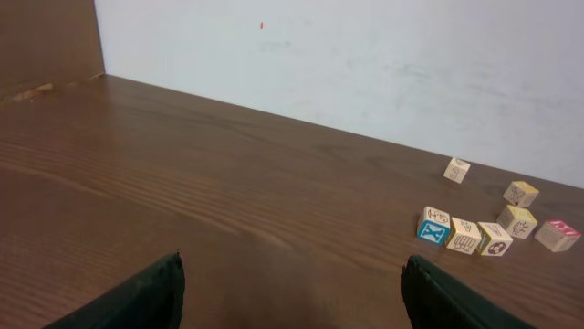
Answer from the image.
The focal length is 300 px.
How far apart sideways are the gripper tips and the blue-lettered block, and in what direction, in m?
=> right by 0.169
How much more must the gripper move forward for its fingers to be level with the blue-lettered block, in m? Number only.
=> 0.220
